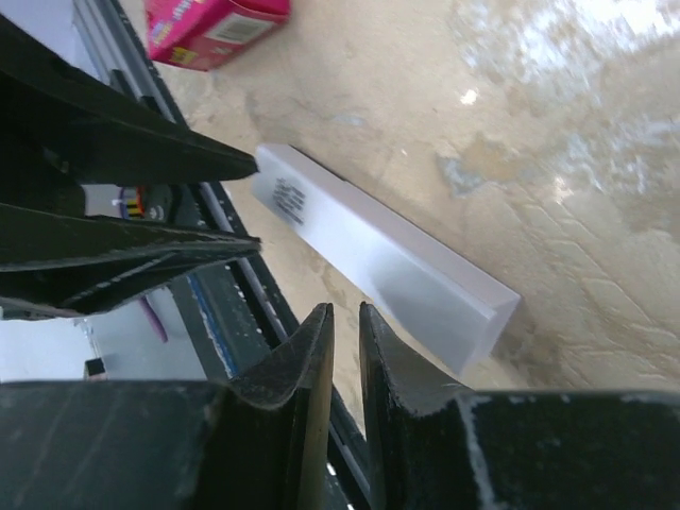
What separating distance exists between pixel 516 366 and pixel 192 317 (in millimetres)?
295

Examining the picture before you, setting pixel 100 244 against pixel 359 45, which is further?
pixel 359 45

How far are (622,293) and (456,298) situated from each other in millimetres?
49

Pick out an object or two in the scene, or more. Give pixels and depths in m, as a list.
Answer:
- pink box [213, 22]: 0.219 m

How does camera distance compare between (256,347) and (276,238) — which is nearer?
(276,238)

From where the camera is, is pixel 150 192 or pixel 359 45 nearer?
pixel 359 45

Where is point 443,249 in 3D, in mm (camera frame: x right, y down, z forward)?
(38, -5, 166)

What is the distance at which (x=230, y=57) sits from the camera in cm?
27.4

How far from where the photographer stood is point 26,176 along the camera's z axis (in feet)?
0.501

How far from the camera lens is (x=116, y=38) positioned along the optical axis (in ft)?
1.468

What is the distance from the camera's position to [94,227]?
0.445ft

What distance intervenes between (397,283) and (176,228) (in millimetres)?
86

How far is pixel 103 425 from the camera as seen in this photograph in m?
0.032

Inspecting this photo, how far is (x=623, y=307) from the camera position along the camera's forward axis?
0.126m

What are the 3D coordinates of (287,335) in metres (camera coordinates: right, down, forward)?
(-0.041, 0.049, 0.280)

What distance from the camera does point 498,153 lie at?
149mm

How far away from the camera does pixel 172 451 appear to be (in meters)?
0.031

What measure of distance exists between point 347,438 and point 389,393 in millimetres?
205
